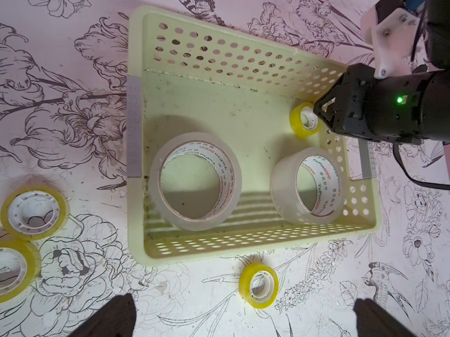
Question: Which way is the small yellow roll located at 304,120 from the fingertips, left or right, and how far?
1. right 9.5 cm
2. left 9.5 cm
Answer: 1

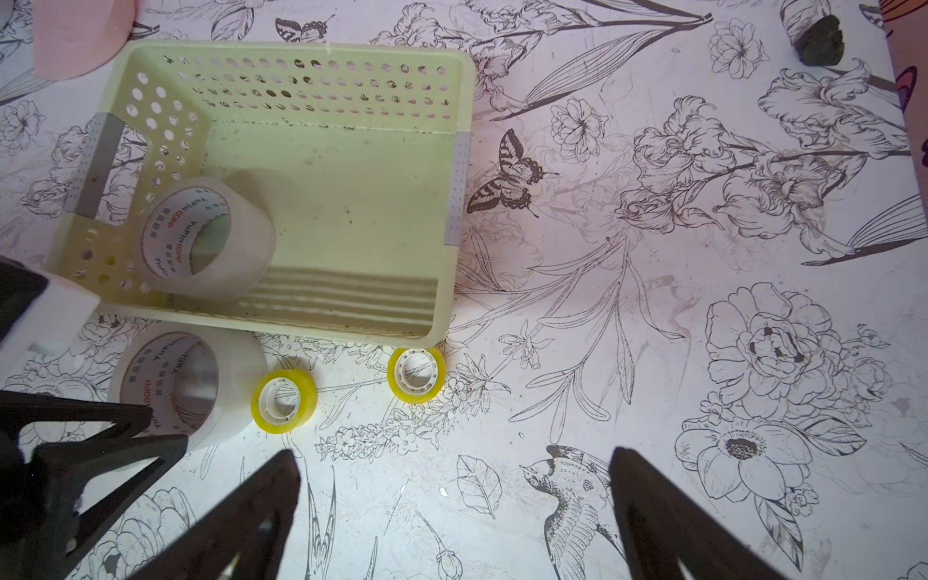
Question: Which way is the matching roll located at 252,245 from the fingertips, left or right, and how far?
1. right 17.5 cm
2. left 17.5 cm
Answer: 2

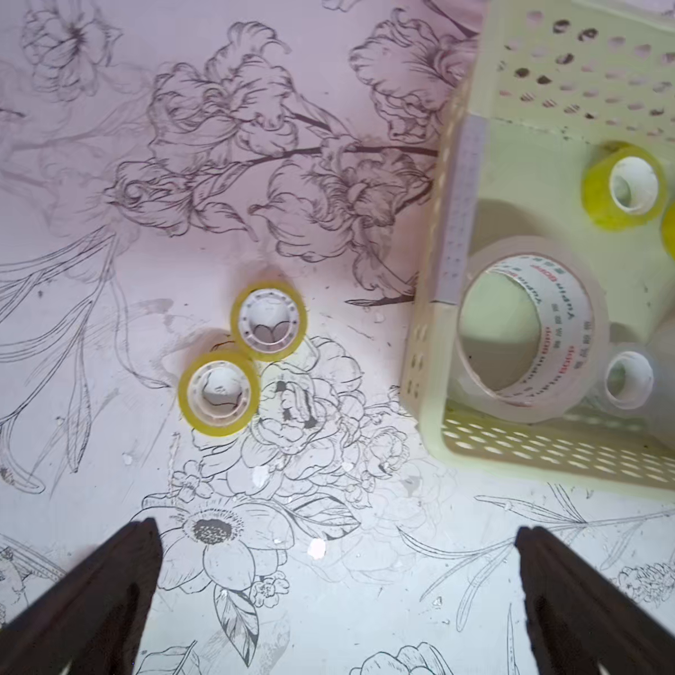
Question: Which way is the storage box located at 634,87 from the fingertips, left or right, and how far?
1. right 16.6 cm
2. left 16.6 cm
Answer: 1

